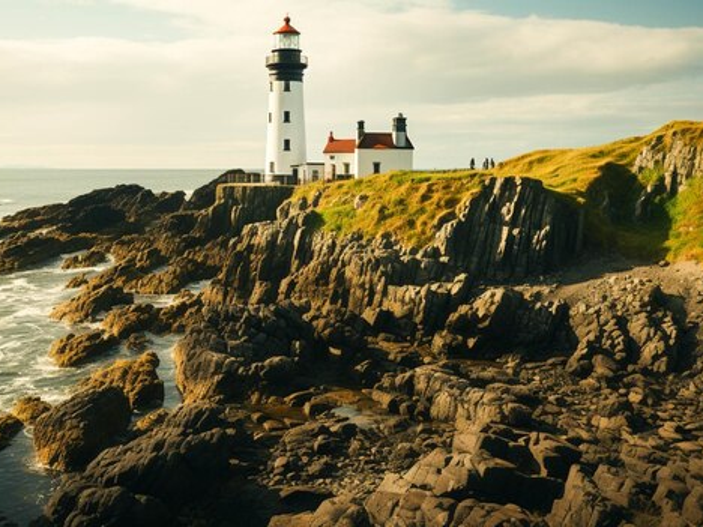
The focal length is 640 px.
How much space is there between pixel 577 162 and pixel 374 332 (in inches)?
1279

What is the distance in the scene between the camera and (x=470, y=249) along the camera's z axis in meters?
49.4

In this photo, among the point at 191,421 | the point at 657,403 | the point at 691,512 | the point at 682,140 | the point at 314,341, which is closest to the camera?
the point at 691,512

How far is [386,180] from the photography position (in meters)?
64.9

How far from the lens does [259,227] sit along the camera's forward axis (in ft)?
197

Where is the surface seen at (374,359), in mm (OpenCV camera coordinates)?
(1352, 5638, 37647)

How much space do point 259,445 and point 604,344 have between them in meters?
21.6

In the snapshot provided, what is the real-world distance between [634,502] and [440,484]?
619 centimetres

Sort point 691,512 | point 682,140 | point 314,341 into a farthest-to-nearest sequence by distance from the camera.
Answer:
point 682,140 → point 314,341 → point 691,512

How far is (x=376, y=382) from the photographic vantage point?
35270mm

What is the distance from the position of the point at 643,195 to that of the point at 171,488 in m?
45.5

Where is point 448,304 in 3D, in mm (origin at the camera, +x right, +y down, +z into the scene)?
(6433, 2701, 42949)

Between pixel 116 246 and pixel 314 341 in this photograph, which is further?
pixel 116 246

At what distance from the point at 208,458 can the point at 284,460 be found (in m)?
3.28

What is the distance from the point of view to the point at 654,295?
4079cm

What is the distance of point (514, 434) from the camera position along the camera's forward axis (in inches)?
1062

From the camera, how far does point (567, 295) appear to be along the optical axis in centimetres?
4396

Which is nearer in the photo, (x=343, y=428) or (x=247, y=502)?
(x=247, y=502)

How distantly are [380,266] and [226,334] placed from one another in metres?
13.9

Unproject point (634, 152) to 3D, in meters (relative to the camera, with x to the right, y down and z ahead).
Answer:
(26.52, -10.43, 61.21)

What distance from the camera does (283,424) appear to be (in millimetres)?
30144

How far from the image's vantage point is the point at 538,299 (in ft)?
144

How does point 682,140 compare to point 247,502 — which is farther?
point 682,140
